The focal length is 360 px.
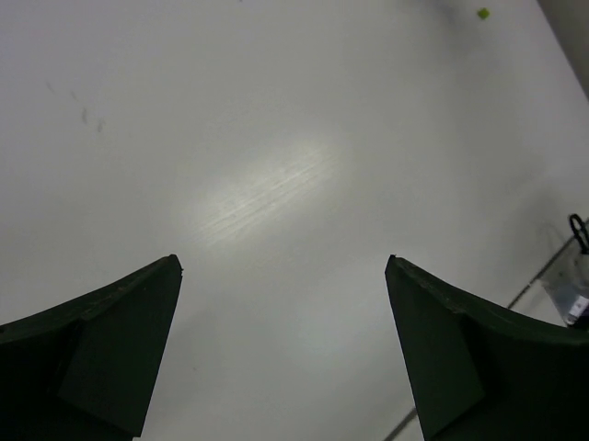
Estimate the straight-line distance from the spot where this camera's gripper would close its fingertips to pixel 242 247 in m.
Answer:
0.248

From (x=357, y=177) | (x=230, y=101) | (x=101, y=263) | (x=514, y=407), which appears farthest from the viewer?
(x=357, y=177)

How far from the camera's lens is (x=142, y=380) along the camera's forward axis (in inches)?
4.50

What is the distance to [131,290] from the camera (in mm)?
107

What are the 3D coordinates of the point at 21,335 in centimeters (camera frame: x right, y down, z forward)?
(-5.5, 2.3, 7.1)

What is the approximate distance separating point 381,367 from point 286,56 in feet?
1.299

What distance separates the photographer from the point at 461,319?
83mm

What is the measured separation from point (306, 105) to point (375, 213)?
6.28 inches

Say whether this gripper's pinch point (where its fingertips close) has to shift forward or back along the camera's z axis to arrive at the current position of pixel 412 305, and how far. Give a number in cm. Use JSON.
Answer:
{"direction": "back", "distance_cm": 3.3}

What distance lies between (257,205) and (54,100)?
221 mm

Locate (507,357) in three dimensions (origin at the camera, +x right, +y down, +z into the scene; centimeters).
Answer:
(3.8, 2.5, 6.5)

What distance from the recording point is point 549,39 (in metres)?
0.632

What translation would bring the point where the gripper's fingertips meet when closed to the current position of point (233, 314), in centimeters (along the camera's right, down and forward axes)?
(-6.1, 8.0, 22.9)

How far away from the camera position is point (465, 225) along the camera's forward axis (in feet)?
1.666

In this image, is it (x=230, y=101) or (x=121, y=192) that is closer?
(x=121, y=192)

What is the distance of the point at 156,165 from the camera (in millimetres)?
370

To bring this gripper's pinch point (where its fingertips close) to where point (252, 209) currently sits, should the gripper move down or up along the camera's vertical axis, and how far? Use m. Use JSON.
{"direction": "up", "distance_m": 0.032}

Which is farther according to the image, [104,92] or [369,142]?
[369,142]

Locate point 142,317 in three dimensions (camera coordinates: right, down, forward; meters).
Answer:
(-0.050, 0.031, 0.114)

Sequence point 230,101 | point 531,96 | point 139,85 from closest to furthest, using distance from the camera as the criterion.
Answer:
point 139,85 < point 230,101 < point 531,96

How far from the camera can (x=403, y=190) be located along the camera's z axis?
0.477 metres

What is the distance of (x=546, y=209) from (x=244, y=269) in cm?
49.8

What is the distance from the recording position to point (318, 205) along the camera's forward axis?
1.410 ft

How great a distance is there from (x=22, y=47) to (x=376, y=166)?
0.396 metres

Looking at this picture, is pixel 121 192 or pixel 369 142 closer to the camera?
pixel 121 192

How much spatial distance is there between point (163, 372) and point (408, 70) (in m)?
0.487

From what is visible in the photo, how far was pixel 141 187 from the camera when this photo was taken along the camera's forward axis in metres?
0.361
